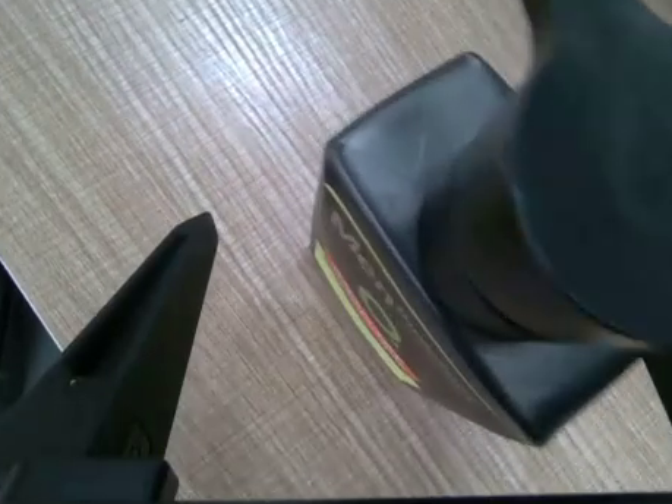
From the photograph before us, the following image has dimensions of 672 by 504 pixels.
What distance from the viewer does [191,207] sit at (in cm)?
17.3

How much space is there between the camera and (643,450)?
171 mm

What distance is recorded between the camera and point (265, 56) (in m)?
0.18

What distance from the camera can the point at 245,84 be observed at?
181 millimetres

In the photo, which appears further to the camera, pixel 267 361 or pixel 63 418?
pixel 267 361

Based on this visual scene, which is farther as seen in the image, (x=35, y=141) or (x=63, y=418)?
(x=35, y=141)

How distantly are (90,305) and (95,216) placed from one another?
0.03m

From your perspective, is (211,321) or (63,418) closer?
(63,418)

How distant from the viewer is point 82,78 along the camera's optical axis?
177mm

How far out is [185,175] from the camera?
0.17 meters

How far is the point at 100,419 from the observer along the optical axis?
69 mm

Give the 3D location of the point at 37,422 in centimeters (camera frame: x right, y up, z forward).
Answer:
(-4.2, -2.4, 6.9)

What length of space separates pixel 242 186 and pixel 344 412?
88 mm

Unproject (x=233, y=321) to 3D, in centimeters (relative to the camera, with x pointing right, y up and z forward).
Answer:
(-3.5, -2.4, 16.9)

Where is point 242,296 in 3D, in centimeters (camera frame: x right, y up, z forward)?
(-3.2, -1.6, 17.0)

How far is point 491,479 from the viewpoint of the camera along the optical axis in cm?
16.6

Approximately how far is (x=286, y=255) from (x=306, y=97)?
0.06m

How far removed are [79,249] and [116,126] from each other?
0.150ft

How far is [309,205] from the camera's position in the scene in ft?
0.58

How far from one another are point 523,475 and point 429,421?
0.130 feet
